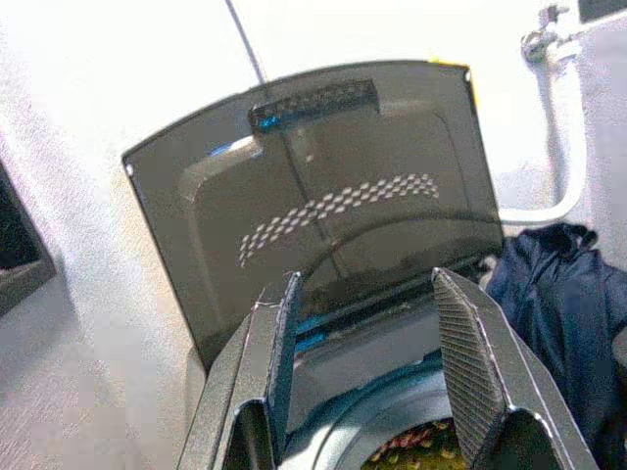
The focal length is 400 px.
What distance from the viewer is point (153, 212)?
421mm

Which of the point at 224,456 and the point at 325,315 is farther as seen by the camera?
the point at 325,315

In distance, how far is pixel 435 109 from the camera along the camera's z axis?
50.2 centimetres

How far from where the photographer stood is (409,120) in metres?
0.491

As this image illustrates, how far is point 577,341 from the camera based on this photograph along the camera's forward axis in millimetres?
416

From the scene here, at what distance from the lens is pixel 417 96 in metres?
0.490

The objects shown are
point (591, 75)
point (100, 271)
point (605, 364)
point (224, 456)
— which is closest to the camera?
point (224, 456)

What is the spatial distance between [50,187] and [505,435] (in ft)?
1.939

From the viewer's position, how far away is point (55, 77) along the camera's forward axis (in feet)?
1.684

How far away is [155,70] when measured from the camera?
544mm

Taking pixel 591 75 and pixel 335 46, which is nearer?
pixel 335 46

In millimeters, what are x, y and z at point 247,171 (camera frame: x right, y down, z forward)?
(-71, -64, 439)

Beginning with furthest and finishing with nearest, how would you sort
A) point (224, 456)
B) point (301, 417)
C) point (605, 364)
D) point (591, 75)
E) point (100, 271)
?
1. point (591, 75)
2. point (100, 271)
3. point (301, 417)
4. point (605, 364)
5. point (224, 456)

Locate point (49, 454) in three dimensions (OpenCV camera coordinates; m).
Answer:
(-0.259, 0.224, 0.394)

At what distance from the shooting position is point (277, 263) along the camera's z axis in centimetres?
47.3

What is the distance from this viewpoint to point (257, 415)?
69 millimetres

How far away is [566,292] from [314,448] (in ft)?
1.145

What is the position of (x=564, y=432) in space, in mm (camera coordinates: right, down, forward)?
(40, 32, 62)

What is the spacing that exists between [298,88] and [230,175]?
0.120 metres

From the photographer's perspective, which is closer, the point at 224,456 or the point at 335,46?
the point at 224,456

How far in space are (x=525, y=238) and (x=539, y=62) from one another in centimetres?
40.3

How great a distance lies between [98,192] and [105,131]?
0.082m

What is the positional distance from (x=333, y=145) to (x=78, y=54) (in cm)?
35.6
